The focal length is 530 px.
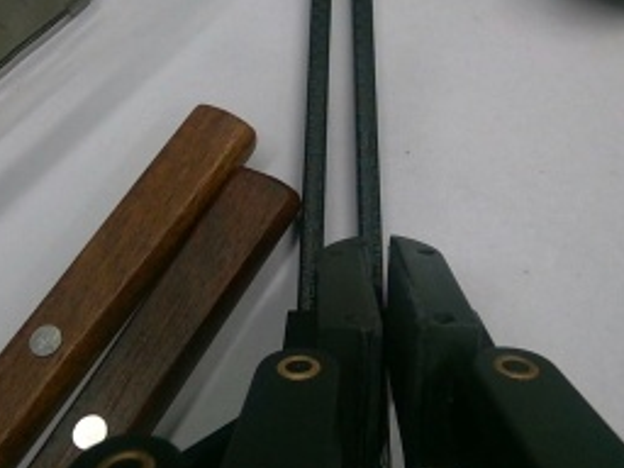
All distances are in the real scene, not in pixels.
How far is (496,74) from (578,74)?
0.023m

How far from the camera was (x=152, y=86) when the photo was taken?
14.0 cm

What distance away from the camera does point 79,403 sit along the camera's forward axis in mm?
97

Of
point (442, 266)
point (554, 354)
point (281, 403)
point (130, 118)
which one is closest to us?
point (281, 403)

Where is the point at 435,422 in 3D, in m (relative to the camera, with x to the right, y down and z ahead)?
(0.018, 0.028, 0.076)

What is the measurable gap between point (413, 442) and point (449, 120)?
0.086 metres

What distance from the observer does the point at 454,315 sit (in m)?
0.076

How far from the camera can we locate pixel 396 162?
13.0cm

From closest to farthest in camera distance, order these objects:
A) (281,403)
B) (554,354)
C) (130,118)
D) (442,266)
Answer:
(281,403)
(442,266)
(554,354)
(130,118)

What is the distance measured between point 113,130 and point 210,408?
2.90 inches

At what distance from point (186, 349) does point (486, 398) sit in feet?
0.193

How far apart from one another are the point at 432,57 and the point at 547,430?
0.113 meters

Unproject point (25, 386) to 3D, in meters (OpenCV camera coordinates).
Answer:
(-0.053, 0.028, 0.098)

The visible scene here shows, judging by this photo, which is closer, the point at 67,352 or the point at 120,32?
the point at 67,352

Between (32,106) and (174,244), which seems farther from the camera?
(32,106)

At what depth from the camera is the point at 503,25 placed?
0.492ft

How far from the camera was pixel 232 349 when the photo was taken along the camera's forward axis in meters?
0.110

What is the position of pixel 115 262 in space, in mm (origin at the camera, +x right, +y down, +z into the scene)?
(-40, 6, 108)

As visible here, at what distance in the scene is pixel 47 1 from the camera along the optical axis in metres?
0.142

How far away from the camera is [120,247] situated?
10.9cm

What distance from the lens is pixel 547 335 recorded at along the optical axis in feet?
0.367

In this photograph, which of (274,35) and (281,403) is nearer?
(281,403)

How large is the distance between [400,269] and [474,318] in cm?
1.8
